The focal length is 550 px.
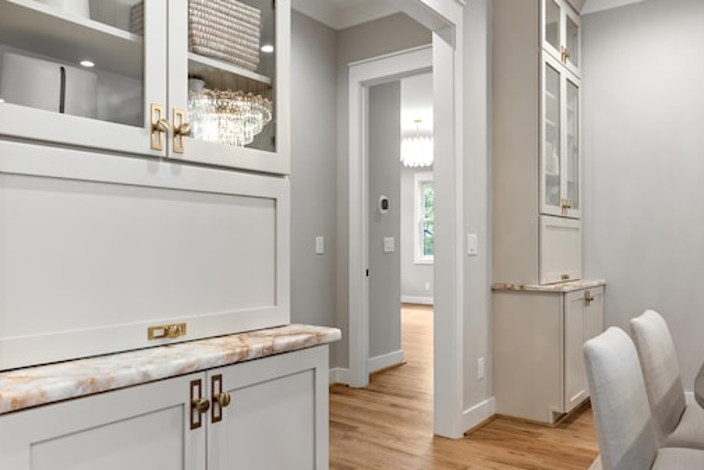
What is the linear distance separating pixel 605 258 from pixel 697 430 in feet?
7.33

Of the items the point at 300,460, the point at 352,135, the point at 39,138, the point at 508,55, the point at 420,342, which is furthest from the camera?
the point at 420,342

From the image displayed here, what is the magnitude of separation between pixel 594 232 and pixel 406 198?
638cm

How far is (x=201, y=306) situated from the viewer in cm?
141

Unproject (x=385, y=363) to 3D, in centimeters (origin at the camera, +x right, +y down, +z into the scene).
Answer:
(29, 111, 471)

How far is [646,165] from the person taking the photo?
3.84 metres

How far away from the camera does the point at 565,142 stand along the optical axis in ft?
12.3

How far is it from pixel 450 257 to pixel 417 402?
1257 millimetres

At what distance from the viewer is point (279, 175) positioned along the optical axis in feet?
5.40

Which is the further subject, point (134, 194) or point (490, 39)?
point (490, 39)

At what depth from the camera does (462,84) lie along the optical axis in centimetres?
316

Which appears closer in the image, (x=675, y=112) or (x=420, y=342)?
(x=675, y=112)

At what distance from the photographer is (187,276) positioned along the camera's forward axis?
138 cm

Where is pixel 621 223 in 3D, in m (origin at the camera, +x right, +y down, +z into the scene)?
(1.89, -0.08, 3.93)

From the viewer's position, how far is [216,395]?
1.25 m

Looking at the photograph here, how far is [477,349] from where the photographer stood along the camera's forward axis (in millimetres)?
3306

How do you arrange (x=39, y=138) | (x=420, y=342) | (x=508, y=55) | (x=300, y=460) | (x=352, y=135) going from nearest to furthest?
1. (x=39, y=138)
2. (x=300, y=460)
3. (x=508, y=55)
4. (x=352, y=135)
5. (x=420, y=342)

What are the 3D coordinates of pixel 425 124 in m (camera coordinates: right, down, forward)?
(1.15, -1.71, 8.59)

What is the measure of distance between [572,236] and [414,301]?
636 cm

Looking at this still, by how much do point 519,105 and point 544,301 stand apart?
3.96 ft

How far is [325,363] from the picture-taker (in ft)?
5.27

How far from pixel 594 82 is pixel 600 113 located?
0.76 ft

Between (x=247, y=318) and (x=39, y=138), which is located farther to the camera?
(x=247, y=318)
